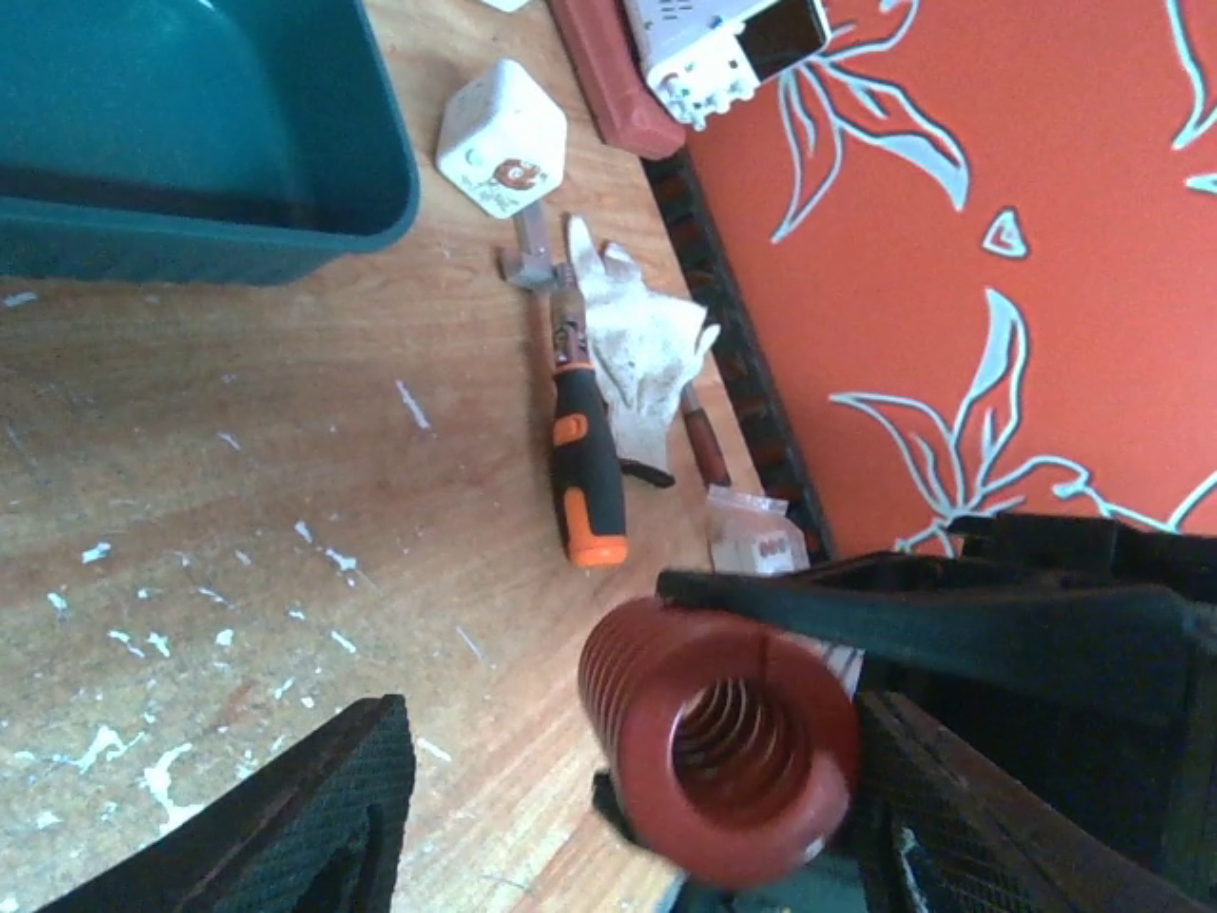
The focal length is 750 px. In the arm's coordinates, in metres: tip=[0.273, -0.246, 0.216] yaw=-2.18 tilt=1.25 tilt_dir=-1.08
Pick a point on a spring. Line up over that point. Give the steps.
Spring: pixel (723, 733)
Going straight down, the gripper lands at: (627, 726)
Offset right in the image ≈ 0.010 m
Offset up in the image ≈ 0.000 m
Image right, in the arm's axes = (cos(yaw), sin(yaw)) = (cos(-2.18), sin(-2.18)) = (-0.572, -0.820)
Image up, in the arm's axes = (-sin(yaw), cos(yaw)) = (0.820, -0.572)
Move = offset right × image right + offset up × image up = 0.010 × (-0.572, -0.820) + 0.000 × (0.820, -0.572) = (-0.006, -0.008) m
Target = tip + move = (0.273, -0.246) + (-0.006, -0.008) = (0.267, -0.254) m
Length of the move = √((-0.006)² + (-0.008)²) = 0.010 m
Lined up to begin with (within 0.02 m)? 0.010 < 0.02, so yes
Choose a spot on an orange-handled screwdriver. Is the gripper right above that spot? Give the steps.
Orange-handled screwdriver: pixel (580, 476)
Going straight down, the gripper lands at: (627, 726)
Offset right in the image ≈ 0.189 m (as if seen from straight overhead; perspective puts the point's pixel left of the landing spot)
Offset up in the image ≈ 0.192 m
Image right, in the arm's axes = (cos(yaw), sin(yaw)) = (cos(-2.18), sin(-2.18)) = (-0.572, -0.820)
Image up, in the arm's axes = (-sin(yaw), cos(yaw)) = (0.820, -0.572)
Move = offset right × image right + offset up × image up = 0.189 × (-0.572, -0.820) + 0.192 × (0.820, -0.572) = (0.049, -0.265) m
Target = tip + move = (0.273, -0.246) + (0.049, -0.265) = (0.322, -0.511) m
Length of the move = √(0.049² + (-0.265)²) = 0.269 m
Lined up (within 0.02 m)? 0.269 ≥ 0.02, so no
